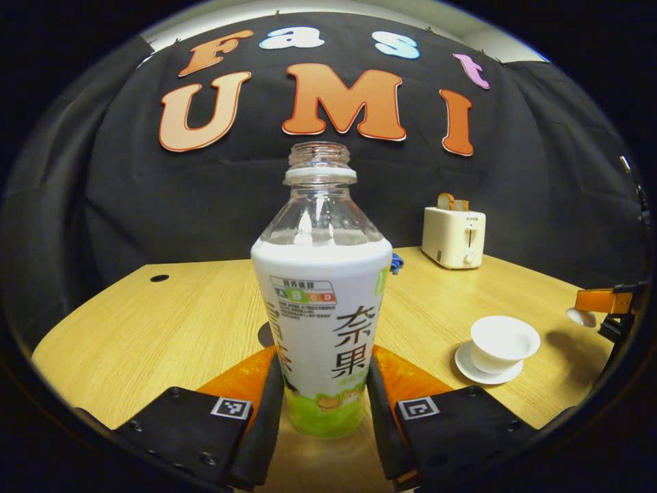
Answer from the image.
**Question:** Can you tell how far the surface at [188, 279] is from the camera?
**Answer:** 432 mm

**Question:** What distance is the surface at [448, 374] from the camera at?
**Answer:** 163 mm

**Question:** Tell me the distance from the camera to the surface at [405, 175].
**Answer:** 585 mm

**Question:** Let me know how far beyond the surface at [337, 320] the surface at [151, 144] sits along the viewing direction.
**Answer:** 334 mm

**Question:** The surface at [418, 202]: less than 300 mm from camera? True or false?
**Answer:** false

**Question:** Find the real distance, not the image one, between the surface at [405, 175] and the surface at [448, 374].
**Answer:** 580 mm

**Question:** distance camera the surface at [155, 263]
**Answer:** 523 mm

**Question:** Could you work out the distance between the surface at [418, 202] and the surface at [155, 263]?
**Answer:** 841 mm

